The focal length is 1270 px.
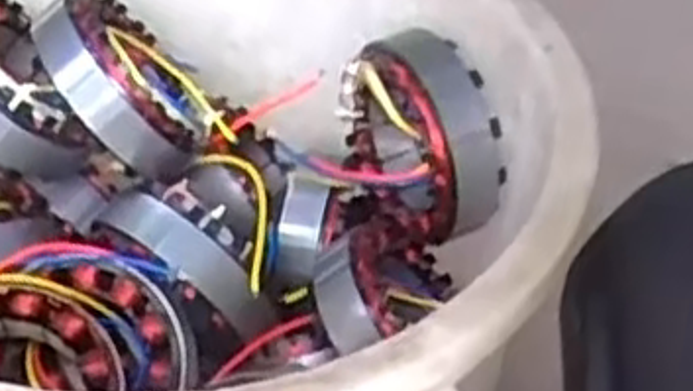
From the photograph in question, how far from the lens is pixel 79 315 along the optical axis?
2.060ft

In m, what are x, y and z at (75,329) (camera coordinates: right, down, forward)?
(-0.135, 0.066, 0.624)

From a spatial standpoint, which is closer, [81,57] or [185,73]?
[81,57]

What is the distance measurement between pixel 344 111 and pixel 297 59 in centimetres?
6.7

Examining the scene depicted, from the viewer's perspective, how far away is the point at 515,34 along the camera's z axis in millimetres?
655

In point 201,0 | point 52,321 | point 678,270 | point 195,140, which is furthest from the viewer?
point 201,0

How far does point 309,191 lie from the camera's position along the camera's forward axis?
75.4cm

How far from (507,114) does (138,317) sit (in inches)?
8.58

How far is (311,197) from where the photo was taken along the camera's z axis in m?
0.754

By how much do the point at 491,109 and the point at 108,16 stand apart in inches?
8.87

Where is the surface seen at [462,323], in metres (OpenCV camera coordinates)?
(0.045, 0.049, 0.494)

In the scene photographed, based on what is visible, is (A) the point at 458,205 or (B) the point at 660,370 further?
(A) the point at 458,205

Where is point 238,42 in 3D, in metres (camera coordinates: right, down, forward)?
(-0.068, -0.095, 0.800)

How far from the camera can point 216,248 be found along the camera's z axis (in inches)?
25.76

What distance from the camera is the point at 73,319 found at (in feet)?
2.046

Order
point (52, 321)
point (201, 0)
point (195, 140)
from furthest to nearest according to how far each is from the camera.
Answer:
point (201, 0), point (195, 140), point (52, 321)

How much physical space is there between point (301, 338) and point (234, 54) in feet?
0.714

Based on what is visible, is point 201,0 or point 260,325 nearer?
point 260,325

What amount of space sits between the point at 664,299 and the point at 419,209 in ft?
0.646

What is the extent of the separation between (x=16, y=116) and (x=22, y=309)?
0.348 feet

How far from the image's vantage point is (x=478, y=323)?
0.496 metres

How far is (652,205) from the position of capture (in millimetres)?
545

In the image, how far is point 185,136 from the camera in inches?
27.22
